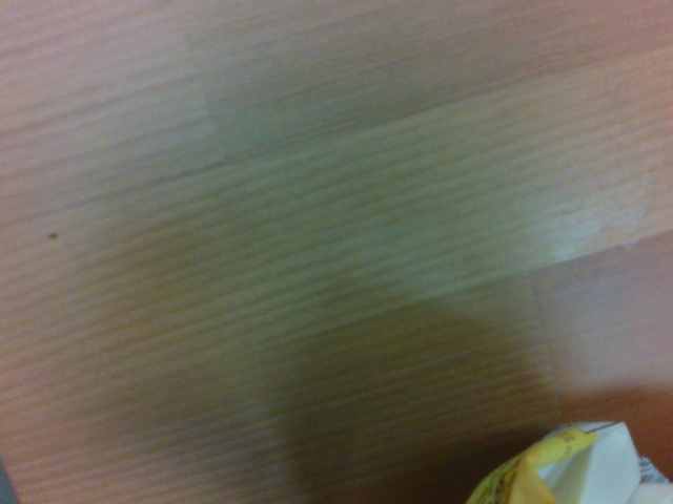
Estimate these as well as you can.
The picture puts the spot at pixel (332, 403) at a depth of 15.4 centimeters.
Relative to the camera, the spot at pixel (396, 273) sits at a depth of 14.9 centimeters.
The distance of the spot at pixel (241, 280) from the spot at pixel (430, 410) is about 5.6 centimeters.
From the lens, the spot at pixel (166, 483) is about 15.4 centimeters away.
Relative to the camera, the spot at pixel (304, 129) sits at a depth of 14.2 centimeters.
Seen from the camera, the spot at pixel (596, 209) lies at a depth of 15.0 centimeters.
